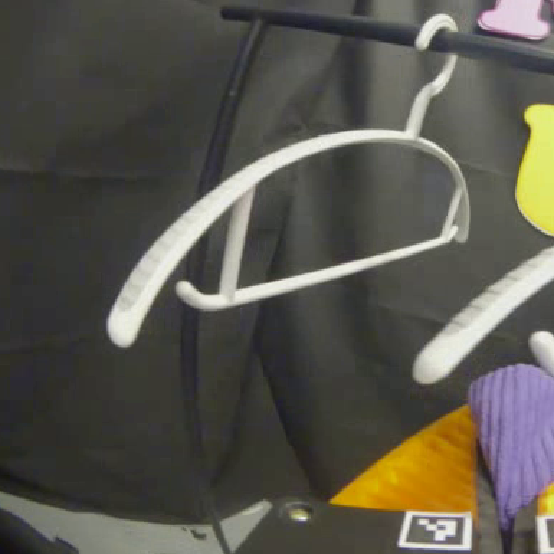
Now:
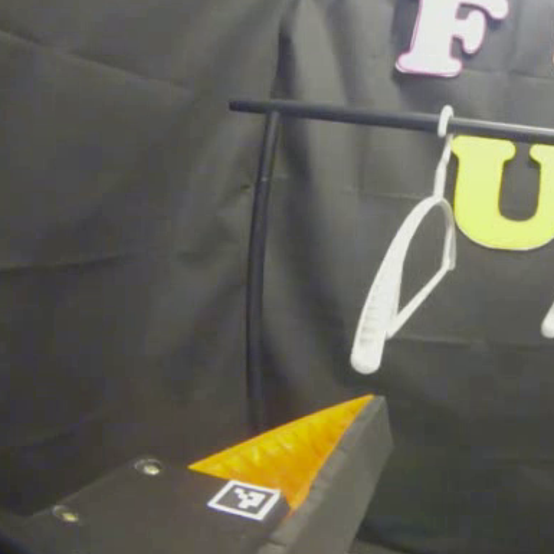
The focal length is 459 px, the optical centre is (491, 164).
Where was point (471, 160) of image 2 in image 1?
[545, 134]
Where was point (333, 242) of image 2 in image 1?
[378, 199]
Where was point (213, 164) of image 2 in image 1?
[265, 102]
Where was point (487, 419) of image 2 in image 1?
hidden
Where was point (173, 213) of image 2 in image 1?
[209, 144]
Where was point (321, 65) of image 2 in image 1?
[400, 16]
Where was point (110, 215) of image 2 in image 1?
[136, 133]
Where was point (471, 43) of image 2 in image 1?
out of view
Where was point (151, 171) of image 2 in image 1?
[192, 98]
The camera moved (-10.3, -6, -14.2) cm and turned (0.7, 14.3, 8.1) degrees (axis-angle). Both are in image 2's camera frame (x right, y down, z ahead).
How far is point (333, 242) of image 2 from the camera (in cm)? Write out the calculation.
Same point in image 1: (378, 199)
Lens distortion: too large to triangulate
Depth by eye ≈ 107.9 cm
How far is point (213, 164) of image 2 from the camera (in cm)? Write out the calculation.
Same point in image 1: (265, 102)
Lens distortion: too large to triangulate
Depth by eye ≈ 95.0 cm
